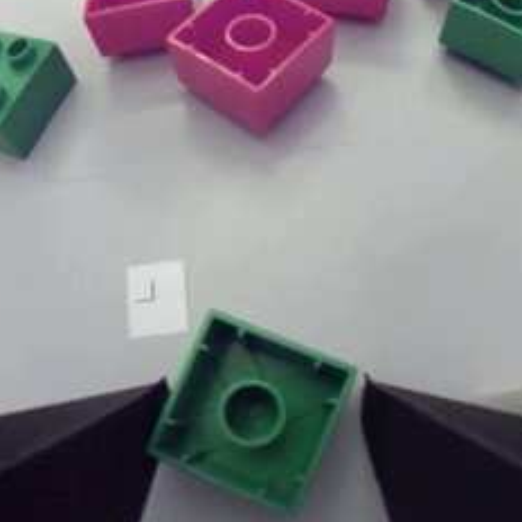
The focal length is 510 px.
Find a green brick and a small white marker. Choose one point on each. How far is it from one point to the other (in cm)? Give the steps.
Green brick: pixel (253, 417), depth ~ 9.6 cm
Small white marker: pixel (156, 295), depth ~ 12.5 cm
Difference across the image ~ 3.3 cm
Depth difference = 12.5 - 9.6 = 2.9 cm
Distance = sqrt(difference across the image**2 + depth difference**2) = sqrt(3.3**2 + 2.9**2) = 4.4 cm
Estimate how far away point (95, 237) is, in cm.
13.0
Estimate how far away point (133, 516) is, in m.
0.087
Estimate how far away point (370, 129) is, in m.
0.136
